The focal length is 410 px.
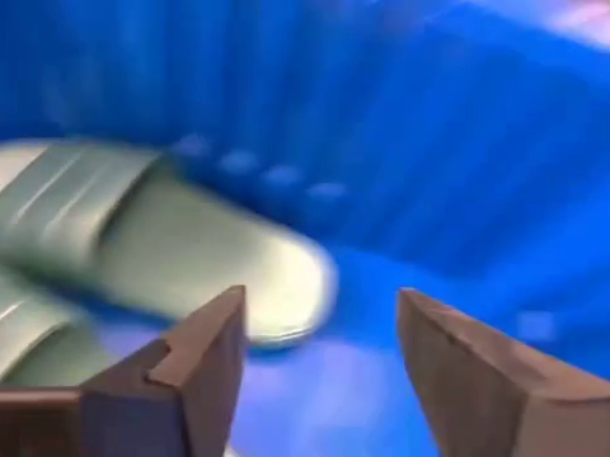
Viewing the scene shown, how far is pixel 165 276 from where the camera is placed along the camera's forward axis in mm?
241

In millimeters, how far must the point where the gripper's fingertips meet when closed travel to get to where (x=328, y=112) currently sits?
145

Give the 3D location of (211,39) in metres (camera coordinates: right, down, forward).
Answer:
(-0.047, -0.095, 0.206)

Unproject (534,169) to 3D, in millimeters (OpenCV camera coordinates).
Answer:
(124, -32, 228)

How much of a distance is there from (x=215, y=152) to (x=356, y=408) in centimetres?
17.9

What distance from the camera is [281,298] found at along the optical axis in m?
0.249

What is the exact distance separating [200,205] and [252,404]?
12.8 cm

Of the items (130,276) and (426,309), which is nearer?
(426,309)

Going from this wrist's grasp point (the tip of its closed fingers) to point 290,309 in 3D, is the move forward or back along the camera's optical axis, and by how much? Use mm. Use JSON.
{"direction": "forward", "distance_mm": 137}

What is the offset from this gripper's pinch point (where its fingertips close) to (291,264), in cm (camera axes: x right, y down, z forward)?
(-1.4, 0.3, 15.1)

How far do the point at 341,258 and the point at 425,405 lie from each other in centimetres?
20.2

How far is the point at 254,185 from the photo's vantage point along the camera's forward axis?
0.915 ft

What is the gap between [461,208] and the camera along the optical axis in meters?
0.265

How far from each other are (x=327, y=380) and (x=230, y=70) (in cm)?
18.5

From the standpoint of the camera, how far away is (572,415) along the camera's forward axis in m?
0.051

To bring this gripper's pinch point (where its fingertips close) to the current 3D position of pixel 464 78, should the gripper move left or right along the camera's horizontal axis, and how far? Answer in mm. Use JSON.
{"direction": "right", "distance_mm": 70}

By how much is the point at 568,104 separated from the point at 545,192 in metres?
0.058

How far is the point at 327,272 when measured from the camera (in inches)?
11.18

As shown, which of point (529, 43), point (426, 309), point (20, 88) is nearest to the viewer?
point (426, 309)

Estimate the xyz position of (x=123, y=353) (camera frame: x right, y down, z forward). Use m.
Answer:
(-0.101, 0.070, 0.224)

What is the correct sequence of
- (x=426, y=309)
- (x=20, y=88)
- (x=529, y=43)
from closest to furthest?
(x=426, y=309) → (x=529, y=43) → (x=20, y=88)

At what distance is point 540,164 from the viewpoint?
225 millimetres

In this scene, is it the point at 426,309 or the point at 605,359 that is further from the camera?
the point at 605,359

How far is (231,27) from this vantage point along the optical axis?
7.83 inches

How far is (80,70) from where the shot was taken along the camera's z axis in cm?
23.6

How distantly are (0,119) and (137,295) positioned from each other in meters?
0.152

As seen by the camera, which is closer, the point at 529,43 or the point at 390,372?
the point at 529,43
